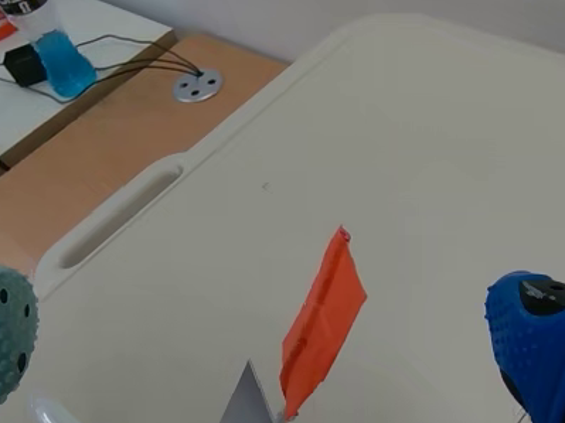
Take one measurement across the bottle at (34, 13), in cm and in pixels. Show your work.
Physical span ~ 5.8 cm
Edges: (16, 25), (52, 2)
Apparent span = sqrt((52 - 16)**2 + (25 - 2)**2) = 43 px
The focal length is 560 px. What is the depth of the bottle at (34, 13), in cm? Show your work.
Distance = focal length * physical span / apparent span = 560 * 5.8 / 43 = 75.5 cm
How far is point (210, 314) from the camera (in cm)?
30.7
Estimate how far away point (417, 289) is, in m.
0.292
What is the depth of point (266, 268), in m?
0.318
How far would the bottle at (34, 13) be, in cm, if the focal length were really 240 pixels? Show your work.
Distance = focal length * physical span / apparent span = 240 * 5.8 / 43 = 32.4 cm
